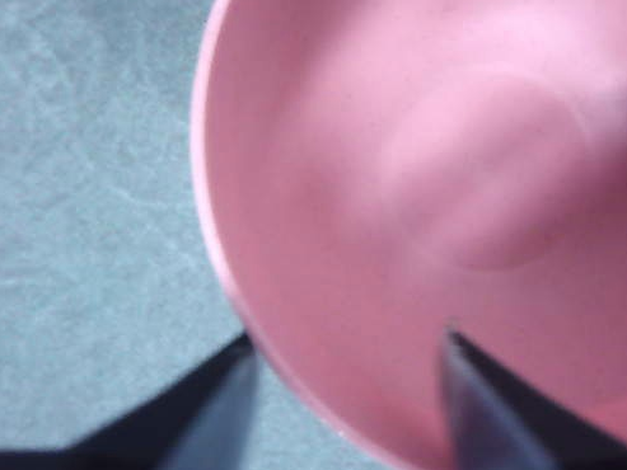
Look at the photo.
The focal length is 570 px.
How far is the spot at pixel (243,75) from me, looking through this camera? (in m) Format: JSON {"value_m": 0.120}
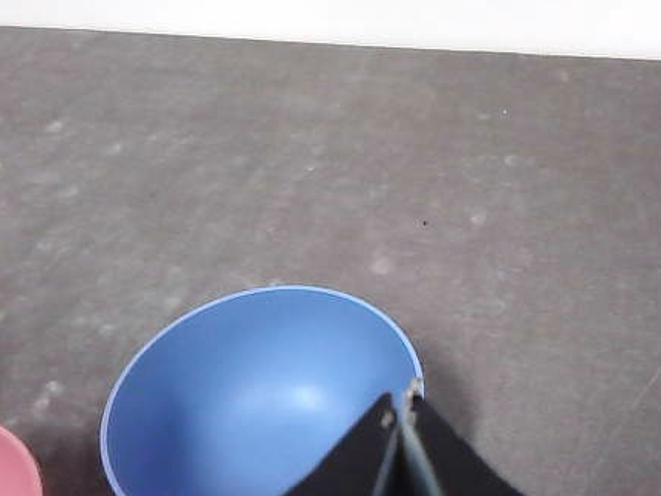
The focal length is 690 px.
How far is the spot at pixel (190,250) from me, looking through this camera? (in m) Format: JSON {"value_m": 0.523}
